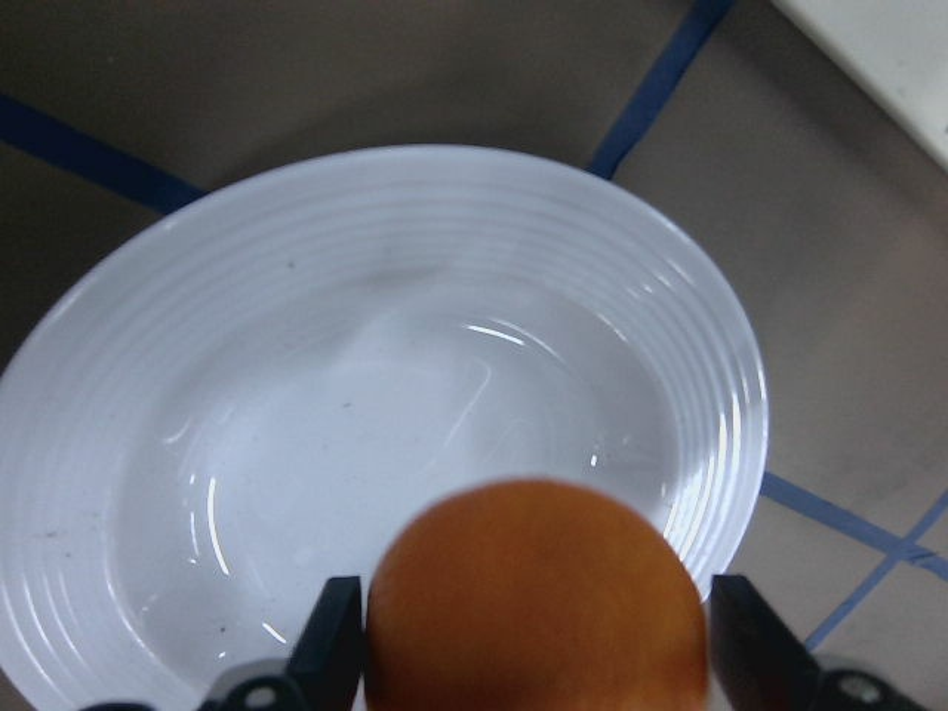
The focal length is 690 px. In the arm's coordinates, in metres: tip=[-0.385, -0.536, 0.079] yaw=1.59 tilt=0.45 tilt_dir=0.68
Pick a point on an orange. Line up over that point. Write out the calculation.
Orange: at (528, 596)
Spot straight below the gripper: (449, 435)
Gap right in the image: about -0.005 m, after correcting for the viewing angle (in raw pixels, the point is right of the landing spot)
Gap up in the image: about 0.014 m, after correcting for the viewing angle (in raw pixels, the point is below the landing spot)
Image right, in the arm's axes = (cos(yaw), sin(yaw)) = (cos(1.59), sin(1.59)) = (-0.019, 1.000)
Image up, in the arm's axes = (-sin(yaw), cos(yaw)) = (-1.000, -0.019)
Move = gap right * image right + gap up * image up = -0.005 * (-0.019, 1.000) + 0.014 * (-1.000, -0.019) = (-0.014, -0.005) m
Target = tip + move = (-0.385, -0.536) + (-0.014, -0.005) = (-0.399, -0.541) m
Distance to move = sqrt((-0.014)^2 + (-0.005)^2) = 0.015 m
Lined up to begin with (within 0.02 m)? 0.015 < 0.02, so yes
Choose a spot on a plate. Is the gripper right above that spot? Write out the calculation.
Plate: at (357, 336)
Spot straight below the gripper: (449, 435)
Gap right in the image: about -0.027 m
Gap up in the image: about 0.044 m
Image right, in the arm's axes = (cos(yaw), sin(yaw)) = (cos(1.59), sin(1.59)) = (-0.019, 1.000)
Image up, in the arm's axes = (-sin(yaw), cos(yaw)) = (-1.000, -0.019)
Move = gap right * image right + gap up * image up = -0.027 * (-0.019, 1.000) + 0.044 * (-1.000, -0.019) = (-0.043, -0.028) m
Target = tip + move = (-0.385, -0.536) + (-0.043, -0.028) = (-0.428, -0.564) m
Distance to move = sqrt((-0.043)^2 + (-0.028)^2) = 0.051 m
Lined up (within 0.02 m)? 0.051 >= 0.02, so no
